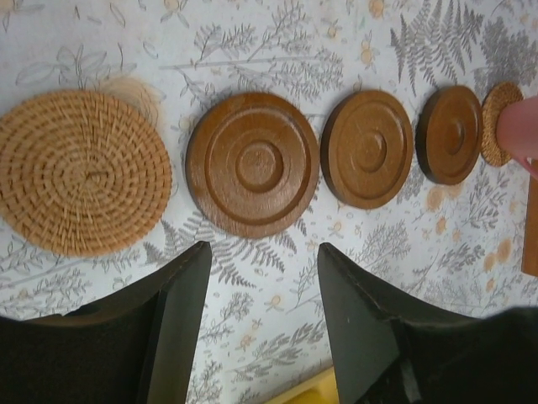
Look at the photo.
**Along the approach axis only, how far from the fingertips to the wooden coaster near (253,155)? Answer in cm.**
10.5 centimeters.

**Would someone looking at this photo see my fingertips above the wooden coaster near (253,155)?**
Nope.

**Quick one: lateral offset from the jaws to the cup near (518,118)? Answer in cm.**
Right: 29.6 centimeters.

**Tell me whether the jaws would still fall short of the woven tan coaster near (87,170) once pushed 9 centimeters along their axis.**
Nope.

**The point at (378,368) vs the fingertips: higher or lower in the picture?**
Lower.

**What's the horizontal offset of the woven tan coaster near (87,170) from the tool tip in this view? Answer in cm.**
Left: 10.5 centimeters.

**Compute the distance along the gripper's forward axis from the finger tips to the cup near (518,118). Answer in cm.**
24.2 centimeters.

